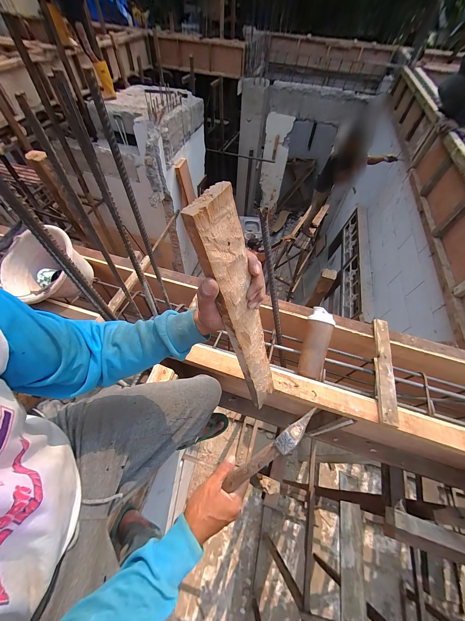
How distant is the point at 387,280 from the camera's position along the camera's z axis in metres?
2.174

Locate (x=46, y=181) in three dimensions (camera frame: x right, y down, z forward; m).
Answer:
(-0.667, -0.461, 0.793)

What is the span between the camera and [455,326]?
1.232 metres

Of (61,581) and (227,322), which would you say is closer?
(227,322)

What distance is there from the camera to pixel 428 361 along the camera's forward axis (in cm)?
73.8

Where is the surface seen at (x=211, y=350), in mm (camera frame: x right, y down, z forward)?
(-66, 123, 683)

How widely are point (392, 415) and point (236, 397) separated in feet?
1.838

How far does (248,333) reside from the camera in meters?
0.346

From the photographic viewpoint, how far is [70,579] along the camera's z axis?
13.58 inches

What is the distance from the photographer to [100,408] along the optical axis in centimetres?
47.9

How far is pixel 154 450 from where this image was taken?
0.501 m

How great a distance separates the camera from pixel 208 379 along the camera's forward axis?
59.3cm

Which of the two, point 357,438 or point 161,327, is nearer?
point 161,327

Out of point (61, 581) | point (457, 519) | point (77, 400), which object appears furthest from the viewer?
point (457, 519)

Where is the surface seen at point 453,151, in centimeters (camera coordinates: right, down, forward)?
(169.8, -122.1, 170.3)

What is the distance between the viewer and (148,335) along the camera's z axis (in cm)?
35.6

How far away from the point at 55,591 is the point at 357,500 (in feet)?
4.239

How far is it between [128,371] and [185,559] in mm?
275

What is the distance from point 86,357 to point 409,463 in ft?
3.802

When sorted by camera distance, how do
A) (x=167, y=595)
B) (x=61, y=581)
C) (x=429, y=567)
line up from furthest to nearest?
(x=429, y=567) > (x=61, y=581) > (x=167, y=595)

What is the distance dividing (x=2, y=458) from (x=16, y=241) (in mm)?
785

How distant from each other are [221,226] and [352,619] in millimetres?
2306

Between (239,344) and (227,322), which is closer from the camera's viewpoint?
(227,322)
